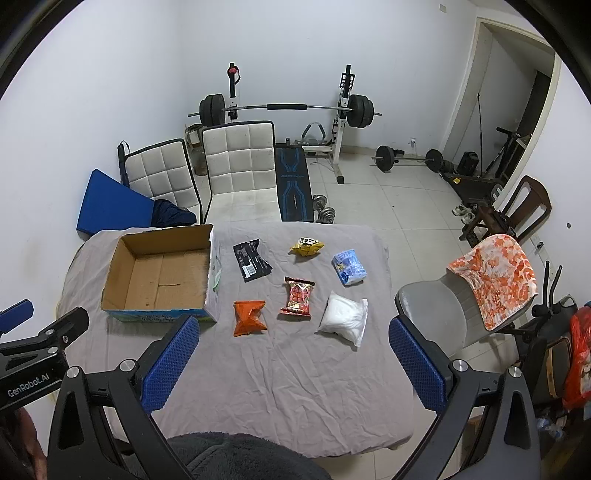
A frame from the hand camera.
Do you see a grey-clothed table anywhere? Return a boolean. -> true
For the log: distance between the point at (183,73) and the point at (276,405), in metres? A rough figure will do. -> 2.4 m
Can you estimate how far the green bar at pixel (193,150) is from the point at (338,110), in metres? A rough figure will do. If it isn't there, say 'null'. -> null
depth of the empty cardboard box
In metres, please. A rough figure will do. If it isn't there, say 'null'. -> 0.6 m
Estimate how far from the lens the point at (314,204) is. In metres, please. A rough figure will do. -> 1.8 m
